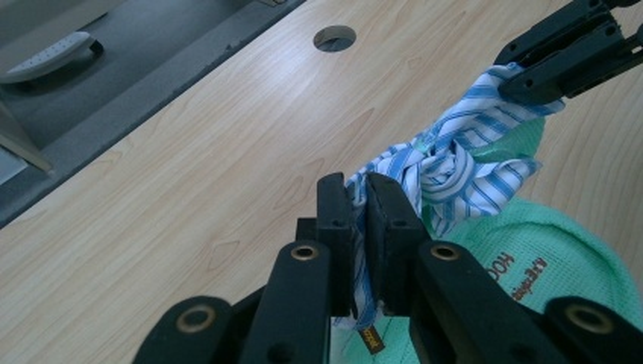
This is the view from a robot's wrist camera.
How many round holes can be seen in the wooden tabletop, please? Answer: There is one round hole in the tabletop.
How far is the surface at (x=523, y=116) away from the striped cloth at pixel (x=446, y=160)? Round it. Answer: 6 centimeters
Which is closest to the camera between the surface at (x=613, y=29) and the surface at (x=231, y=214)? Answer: the surface at (x=613, y=29)
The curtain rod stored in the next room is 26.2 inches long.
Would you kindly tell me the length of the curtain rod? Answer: 26.2 inches
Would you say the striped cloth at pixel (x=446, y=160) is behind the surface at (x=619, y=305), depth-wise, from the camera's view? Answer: no
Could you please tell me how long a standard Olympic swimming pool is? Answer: A standard Olympic swimming pool is 50 metres long.
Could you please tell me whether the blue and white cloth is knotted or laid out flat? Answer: Knotted
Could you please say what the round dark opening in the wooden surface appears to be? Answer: It appears to be a cable hole in the tabletop.
